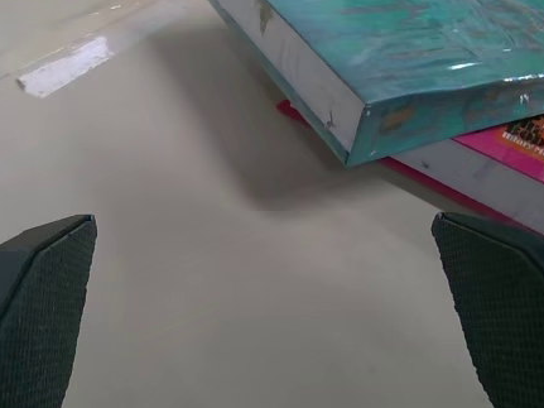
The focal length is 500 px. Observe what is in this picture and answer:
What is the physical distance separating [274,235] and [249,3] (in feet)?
0.385

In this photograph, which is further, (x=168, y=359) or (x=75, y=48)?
(x=75, y=48)

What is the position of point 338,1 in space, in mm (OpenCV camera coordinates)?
(30, -92, 227)

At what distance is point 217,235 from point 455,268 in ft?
0.350

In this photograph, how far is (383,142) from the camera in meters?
0.193

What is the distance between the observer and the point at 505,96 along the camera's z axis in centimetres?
20.3

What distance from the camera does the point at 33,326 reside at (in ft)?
0.219

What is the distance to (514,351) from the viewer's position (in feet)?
0.262

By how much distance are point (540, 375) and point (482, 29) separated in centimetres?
18.9

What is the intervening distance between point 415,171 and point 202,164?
0.307 ft

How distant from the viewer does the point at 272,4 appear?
0.719 ft

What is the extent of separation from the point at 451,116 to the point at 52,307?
0.168 meters

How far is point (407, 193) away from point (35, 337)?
0.180 meters

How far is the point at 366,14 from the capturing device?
0.726 feet

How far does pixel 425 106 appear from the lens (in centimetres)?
18.8

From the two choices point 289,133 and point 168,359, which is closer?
point 168,359

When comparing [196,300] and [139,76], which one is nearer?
[196,300]

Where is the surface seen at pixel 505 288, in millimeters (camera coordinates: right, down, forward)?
(36, 13, 82)

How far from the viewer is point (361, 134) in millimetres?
185

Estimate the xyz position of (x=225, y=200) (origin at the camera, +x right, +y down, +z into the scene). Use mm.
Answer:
(-19, -2, 205)

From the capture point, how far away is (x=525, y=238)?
0.082 meters
